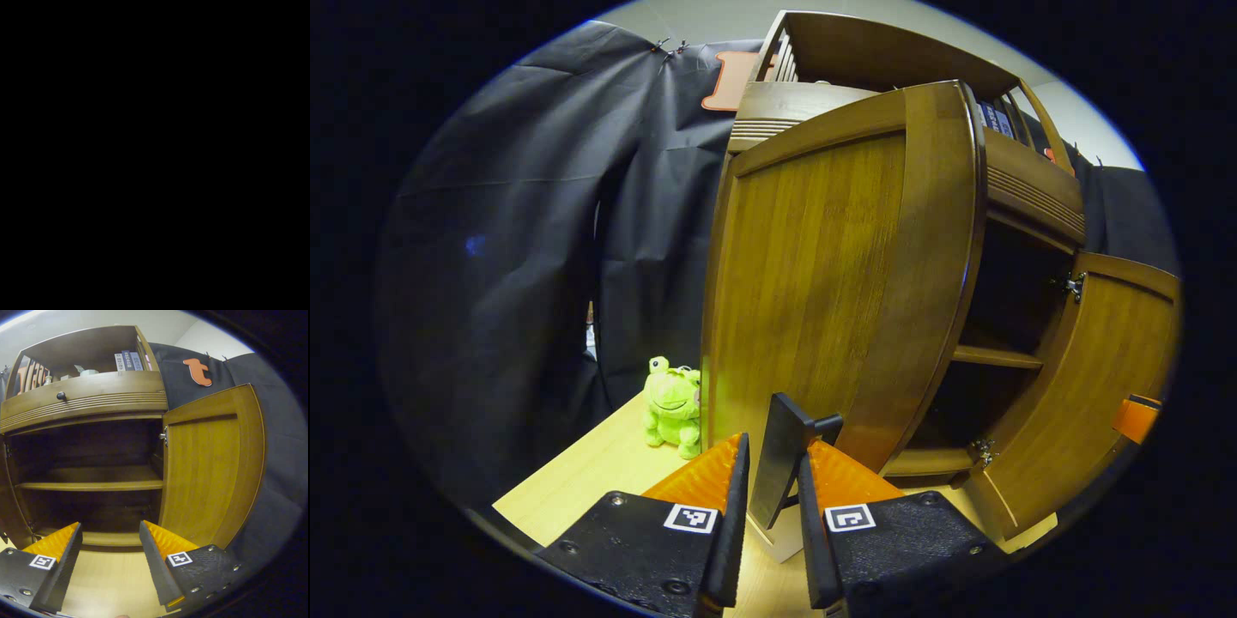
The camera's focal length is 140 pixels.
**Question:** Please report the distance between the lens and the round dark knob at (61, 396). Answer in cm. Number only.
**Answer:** 27.8

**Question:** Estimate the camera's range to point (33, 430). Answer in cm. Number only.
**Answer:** 29.7

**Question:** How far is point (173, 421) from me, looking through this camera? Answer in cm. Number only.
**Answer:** 31.6

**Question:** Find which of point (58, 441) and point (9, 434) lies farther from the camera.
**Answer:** point (58, 441)

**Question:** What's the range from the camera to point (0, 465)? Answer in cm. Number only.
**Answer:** 22.3

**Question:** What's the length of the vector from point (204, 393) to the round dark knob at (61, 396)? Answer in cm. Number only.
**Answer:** 100.0

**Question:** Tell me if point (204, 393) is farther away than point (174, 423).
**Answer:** Yep.

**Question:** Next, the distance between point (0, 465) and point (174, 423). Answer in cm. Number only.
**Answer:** 54.2

